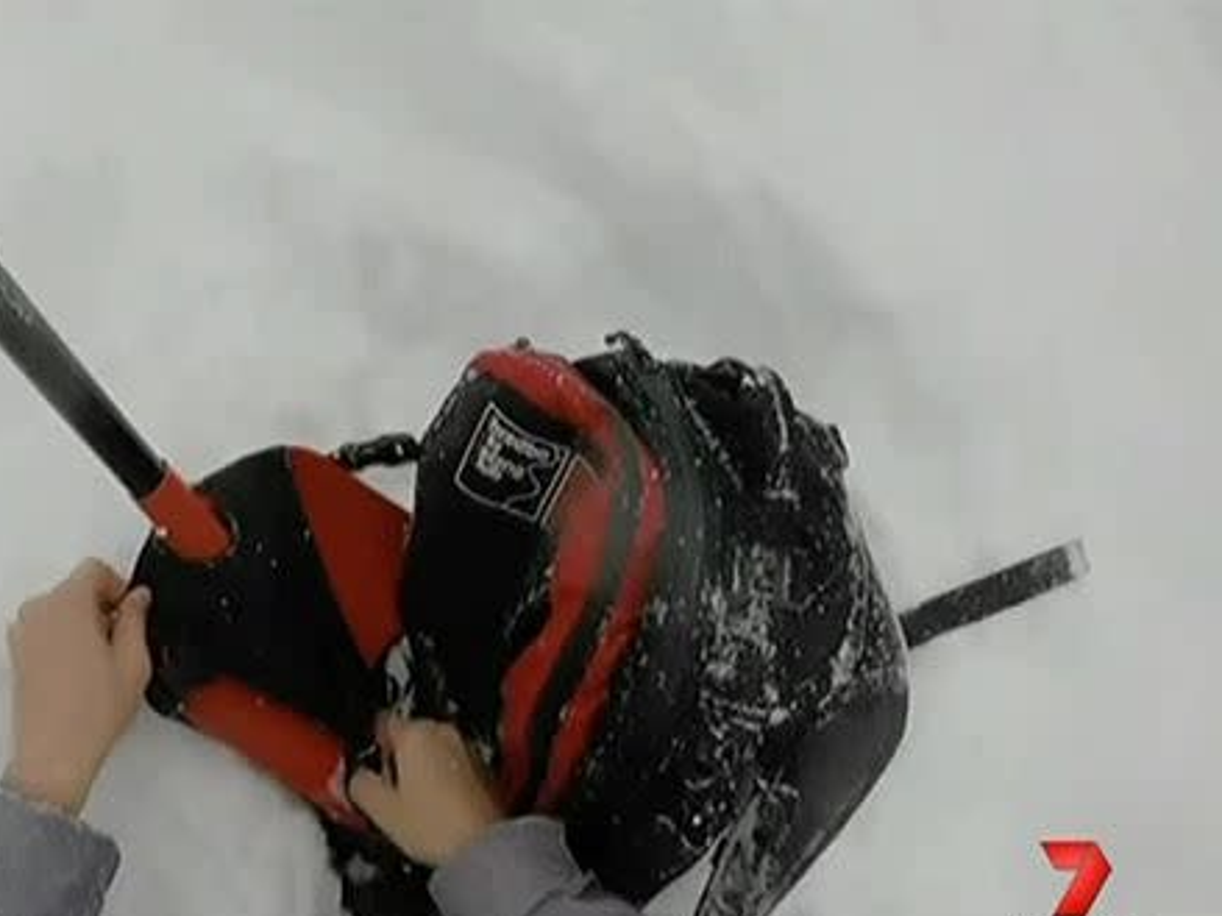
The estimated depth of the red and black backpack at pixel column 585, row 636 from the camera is 1.93 m.
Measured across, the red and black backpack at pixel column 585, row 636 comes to 0.32 m.
